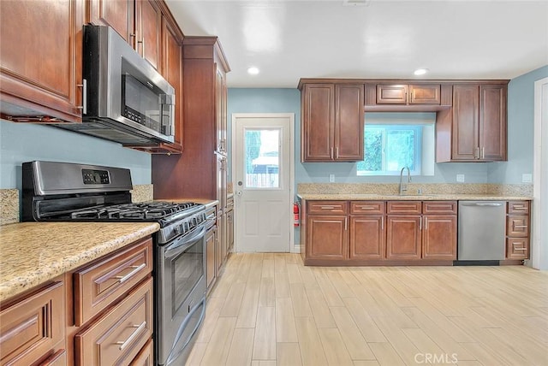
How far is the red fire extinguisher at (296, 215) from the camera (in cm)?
408.2
